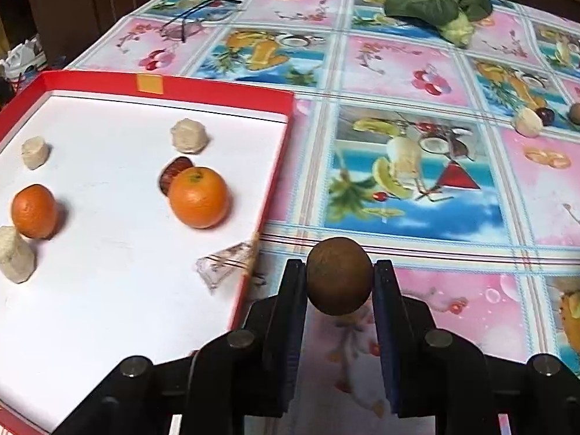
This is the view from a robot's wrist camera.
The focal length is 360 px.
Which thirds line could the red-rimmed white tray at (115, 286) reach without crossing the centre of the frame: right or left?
Left

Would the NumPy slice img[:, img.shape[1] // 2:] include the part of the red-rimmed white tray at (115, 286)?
No

